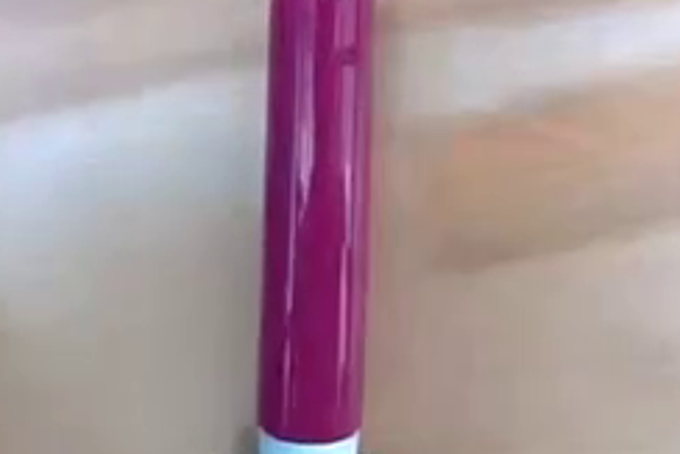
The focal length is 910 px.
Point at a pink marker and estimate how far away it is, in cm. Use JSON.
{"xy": [321, 9], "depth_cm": 8.3}
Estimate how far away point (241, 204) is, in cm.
9.5
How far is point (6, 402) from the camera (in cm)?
10.9
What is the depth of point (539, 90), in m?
0.087
